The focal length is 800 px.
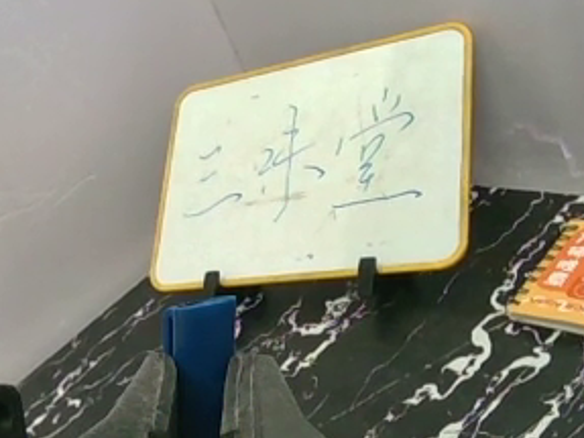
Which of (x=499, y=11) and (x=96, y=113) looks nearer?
(x=499, y=11)

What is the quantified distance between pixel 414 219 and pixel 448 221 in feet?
0.092

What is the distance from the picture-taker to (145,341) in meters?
0.712

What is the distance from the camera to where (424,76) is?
26.09 inches

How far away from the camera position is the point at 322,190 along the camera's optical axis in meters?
0.671

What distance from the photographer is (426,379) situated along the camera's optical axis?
0.532 meters

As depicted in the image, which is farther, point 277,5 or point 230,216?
point 277,5

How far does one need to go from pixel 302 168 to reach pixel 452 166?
0.442 feet

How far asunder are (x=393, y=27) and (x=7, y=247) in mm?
411

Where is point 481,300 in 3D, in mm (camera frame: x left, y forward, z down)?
(-136, 581, 59)

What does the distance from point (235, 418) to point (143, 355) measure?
23.87 inches

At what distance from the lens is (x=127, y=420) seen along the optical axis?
0.102 meters

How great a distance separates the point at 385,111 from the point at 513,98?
106 millimetres

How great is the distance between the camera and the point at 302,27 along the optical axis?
80.2 centimetres

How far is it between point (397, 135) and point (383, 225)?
0.255 ft

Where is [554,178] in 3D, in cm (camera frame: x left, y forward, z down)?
(-21.5, 67.2, -3.3)

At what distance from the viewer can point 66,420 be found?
2.144 feet

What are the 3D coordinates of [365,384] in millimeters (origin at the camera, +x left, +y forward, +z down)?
(-50, 551, 114)

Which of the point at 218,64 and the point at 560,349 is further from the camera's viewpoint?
the point at 218,64

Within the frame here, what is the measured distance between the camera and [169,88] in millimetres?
848

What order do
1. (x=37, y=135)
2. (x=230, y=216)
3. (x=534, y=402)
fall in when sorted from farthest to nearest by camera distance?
1. (x=37, y=135)
2. (x=230, y=216)
3. (x=534, y=402)

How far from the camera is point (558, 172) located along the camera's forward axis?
26.43 inches

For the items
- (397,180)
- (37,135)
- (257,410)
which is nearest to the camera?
(257,410)
